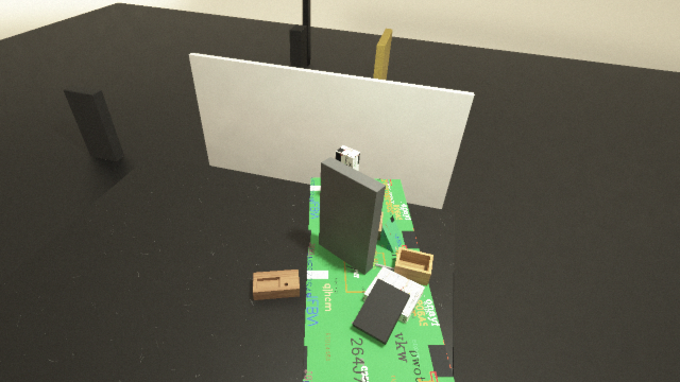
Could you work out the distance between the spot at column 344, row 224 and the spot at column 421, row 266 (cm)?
22.3 cm
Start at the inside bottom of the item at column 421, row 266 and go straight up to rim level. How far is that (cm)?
3.7 cm
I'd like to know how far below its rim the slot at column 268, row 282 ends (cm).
0.9 cm
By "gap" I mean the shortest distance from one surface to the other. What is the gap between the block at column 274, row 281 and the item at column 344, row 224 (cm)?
10.8 cm
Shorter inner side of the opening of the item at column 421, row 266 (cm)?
4.8 cm
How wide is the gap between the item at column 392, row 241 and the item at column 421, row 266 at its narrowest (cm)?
1.9 cm
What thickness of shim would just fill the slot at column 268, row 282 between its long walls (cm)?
2.7 cm
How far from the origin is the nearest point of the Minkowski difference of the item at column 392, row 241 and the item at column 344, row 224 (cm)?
7.1 cm
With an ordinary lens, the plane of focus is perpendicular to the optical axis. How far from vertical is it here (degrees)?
38°
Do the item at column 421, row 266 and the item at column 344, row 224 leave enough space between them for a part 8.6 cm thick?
no
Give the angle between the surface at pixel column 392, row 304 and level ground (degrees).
20°
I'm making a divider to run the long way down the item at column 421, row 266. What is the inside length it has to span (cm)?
6.9 cm
